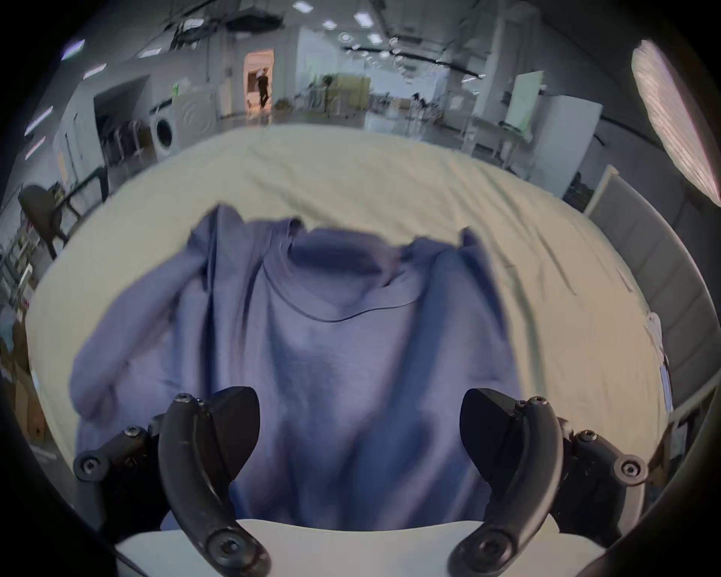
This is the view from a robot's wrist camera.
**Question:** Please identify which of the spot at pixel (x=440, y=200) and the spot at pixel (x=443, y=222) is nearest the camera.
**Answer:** The spot at pixel (x=443, y=222).

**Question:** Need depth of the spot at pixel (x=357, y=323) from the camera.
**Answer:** 0.149 metres.

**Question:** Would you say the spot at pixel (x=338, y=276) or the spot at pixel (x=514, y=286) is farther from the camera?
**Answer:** The spot at pixel (x=514, y=286).

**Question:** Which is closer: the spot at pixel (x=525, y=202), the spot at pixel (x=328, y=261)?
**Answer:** The spot at pixel (x=328, y=261).

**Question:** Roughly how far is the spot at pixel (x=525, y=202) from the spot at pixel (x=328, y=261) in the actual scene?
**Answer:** 0.610 metres.

